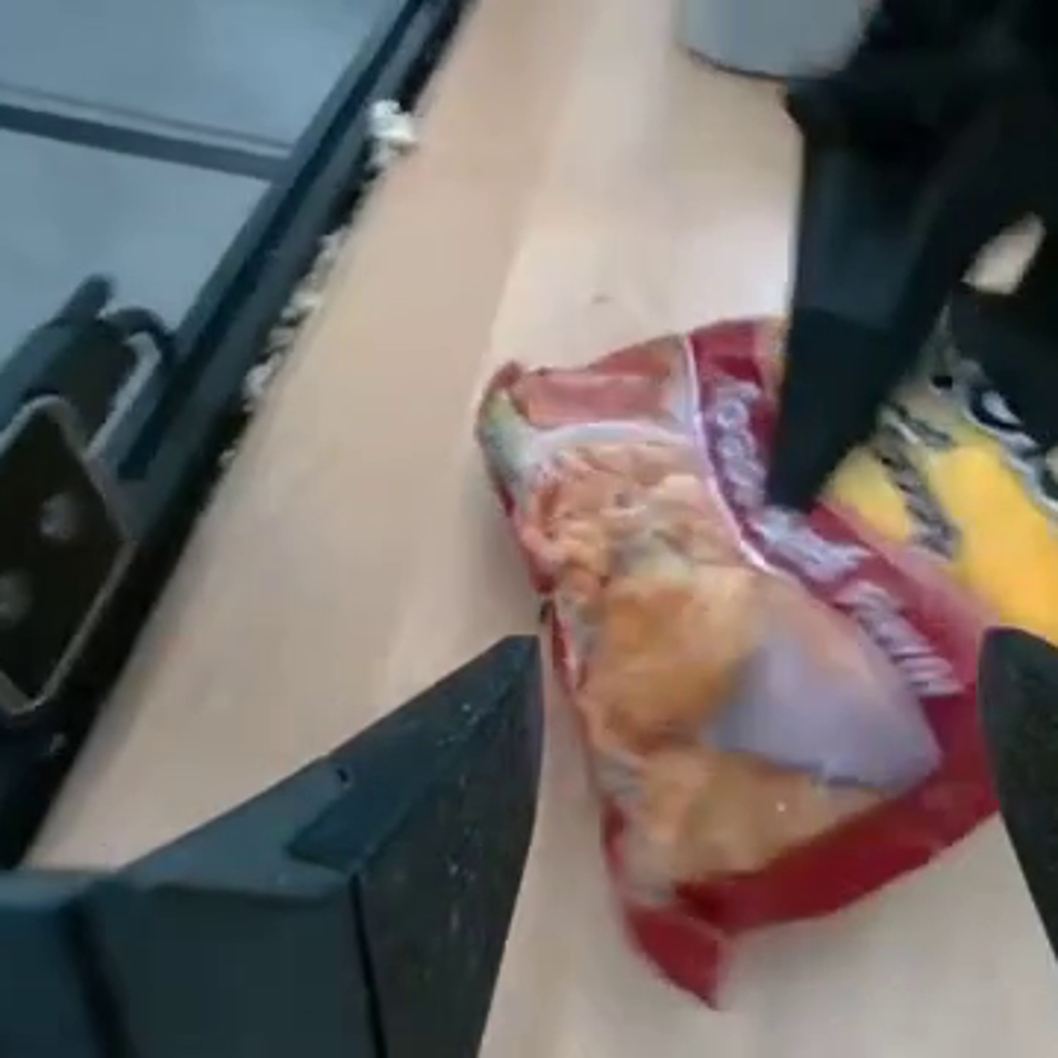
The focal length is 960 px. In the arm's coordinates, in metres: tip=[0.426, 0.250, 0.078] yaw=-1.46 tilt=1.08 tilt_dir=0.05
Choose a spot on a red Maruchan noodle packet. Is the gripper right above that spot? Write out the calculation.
Red Maruchan noodle packet: at (792, 806)
Where the gripper would land: (706, 856)
Offset right in the picture ≈ 0.013 m
Offset up in the picture ≈ 0.008 m
Picture right, in the arm's axes = (cos(yaw), sin(yaw)) = (cos(-1.46), sin(-1.46)) = (0.111, -0.994)
Picture up, in the arm's axes = (-sin(yaw), cos(yaw)) = (0.994, 0.111)
Move = offset right · picture right + offset up · picture up = 0.013 · (0.111, -0.994) + 0.008 · (0.994, 0.111) = (0.009, -0.012) m
Goal = tip + move = (0.426, 0.250) + (0.009, -0.012) = (0.435, 0.238) m
Distance to move = √(0.009² + (-0.012)²) = 0.015 m
Lined up (within 0.02 m)? 0.015 < 0.02, so yes
